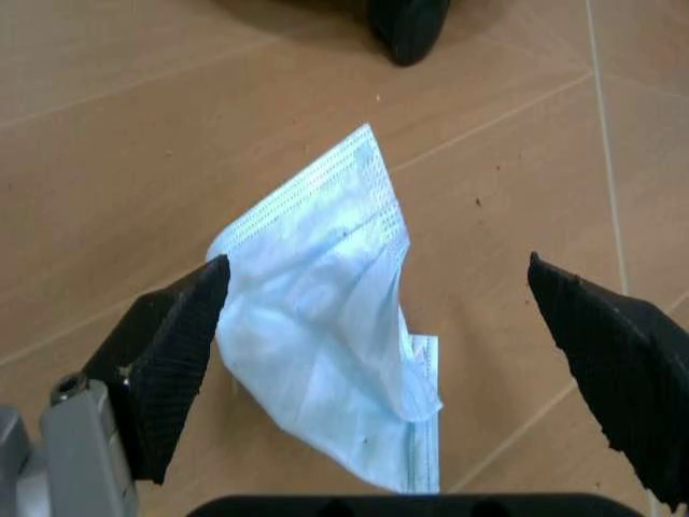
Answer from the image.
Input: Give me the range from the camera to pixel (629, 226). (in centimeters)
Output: roughly 24.4 centimeters
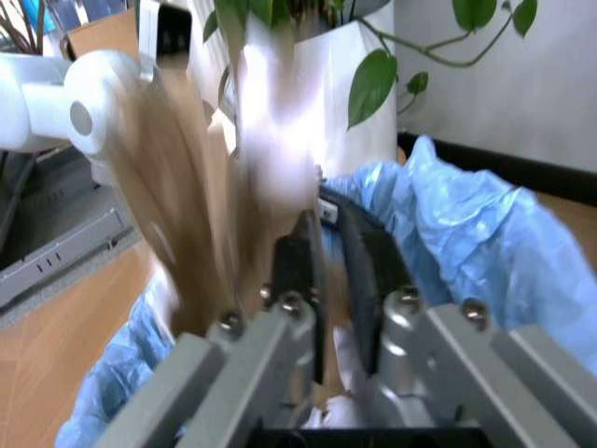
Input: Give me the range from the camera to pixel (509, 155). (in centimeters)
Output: roughly 80.4 centimeters
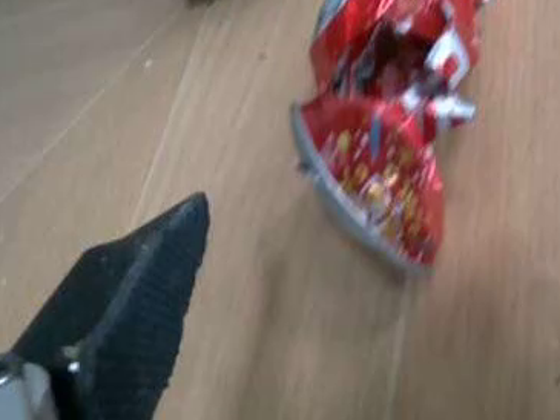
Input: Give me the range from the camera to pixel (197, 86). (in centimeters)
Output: roughly 27.3 centimeters
